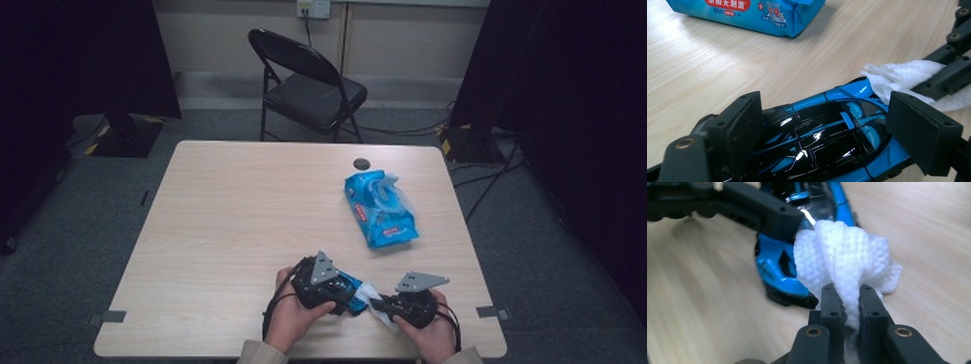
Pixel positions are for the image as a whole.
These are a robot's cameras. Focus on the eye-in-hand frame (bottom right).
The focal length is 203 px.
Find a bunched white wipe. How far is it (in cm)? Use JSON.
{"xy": [845, 257], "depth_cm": 8.9}
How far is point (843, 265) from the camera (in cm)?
8.8
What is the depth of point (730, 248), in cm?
16.6
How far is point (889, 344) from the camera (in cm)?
6.5
